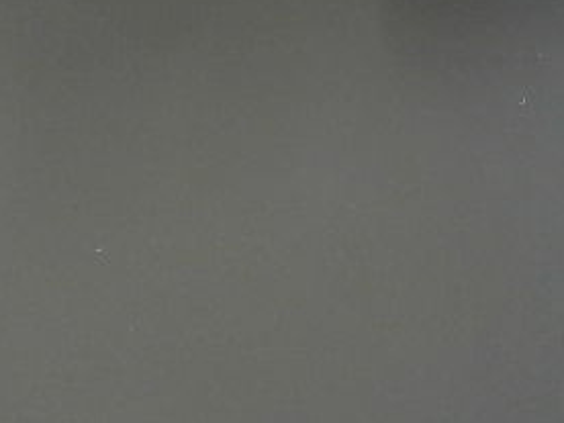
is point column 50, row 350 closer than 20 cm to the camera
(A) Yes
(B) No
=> B
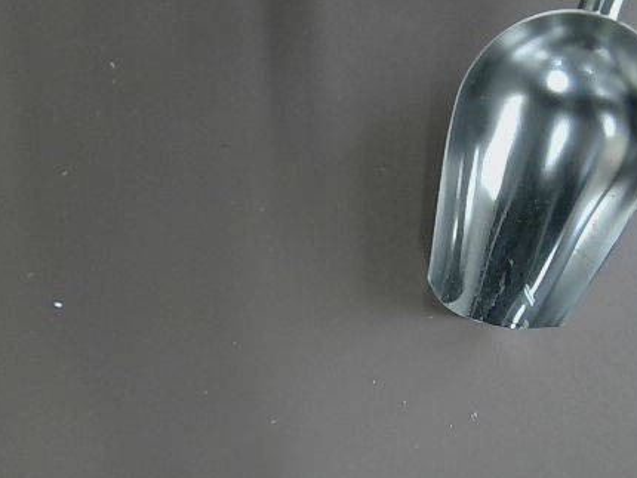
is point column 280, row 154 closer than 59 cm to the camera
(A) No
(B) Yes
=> B
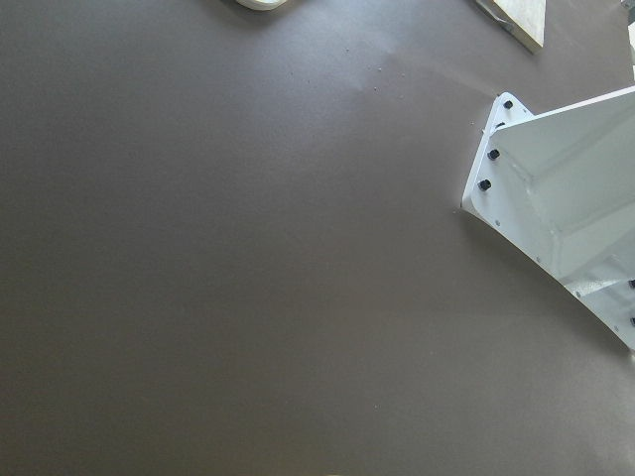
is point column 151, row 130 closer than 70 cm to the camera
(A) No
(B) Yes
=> B
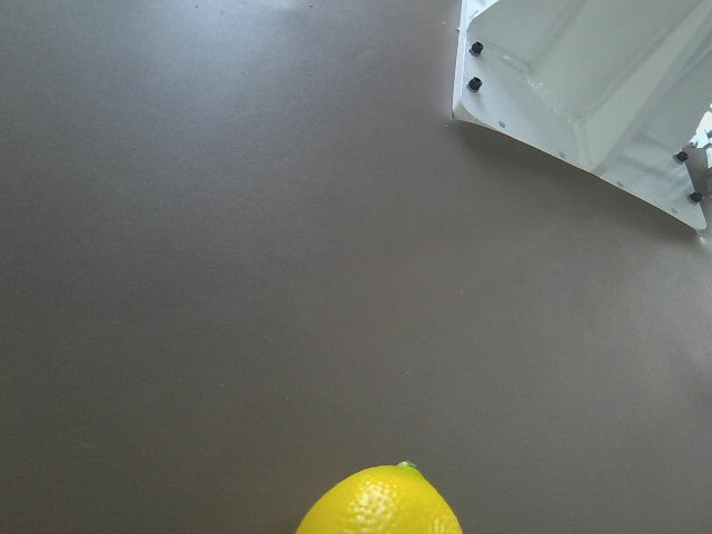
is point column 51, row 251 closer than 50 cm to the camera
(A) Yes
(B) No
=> A
